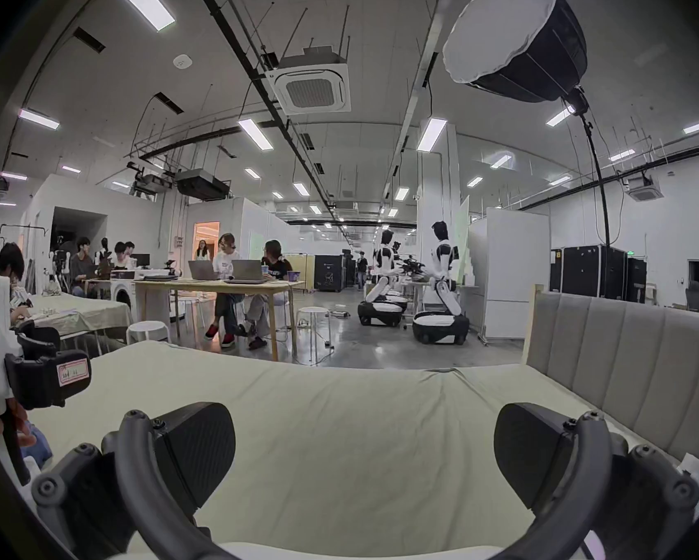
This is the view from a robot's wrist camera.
Compare the spot at (183, 266) with the spot at (320, 238): which one is closer to the camera?
Answer: the spot at (183, 266)
Compare the spot at (178, 284) with the spot at (182, 231): which one is closer to the camera?
Answer: the spot at (178, 284)
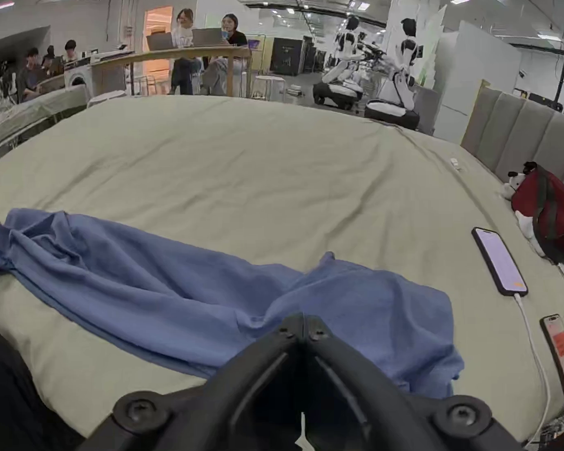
Compare the spot at (143, 307) with the spot at (479, 50): which one is closer to the camera?
Answer: the spot at (143, 307)
Compare the spot at (217, 338) with the spot at (218, 70): which one is closer to the camera?
Answer: the spot at (217, 338)
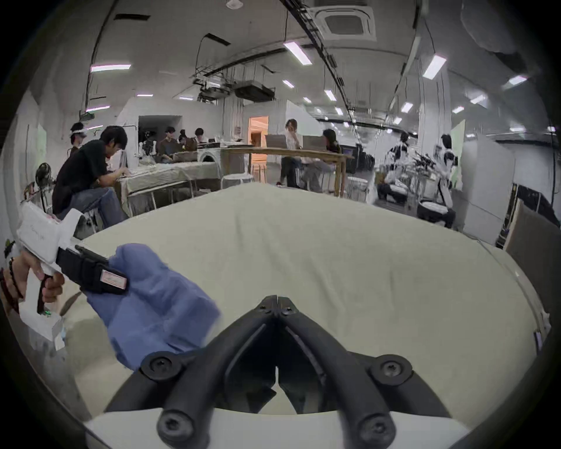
Compare the spot at (382, 338) with the spot at (359, 103): which one is closer to the camera?
Answer: the spot at (382, 338)
Compare the spot at (258, 133) with the spot at (341, 180): which one is closer to the camera?
Answer: the spot at (341, 180)
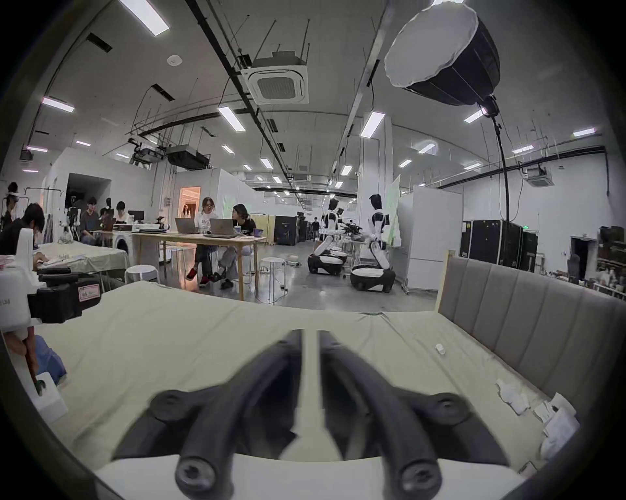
Compare the spot at (343, 276) with the spot at (212, 316): which one is closer to the camera?
Answer: the spot at (212, 316)
Compare the spot at (375, 153) with the spot at (349, 343): which one is closer to the camera?
Answer: the spot at (349, 343)
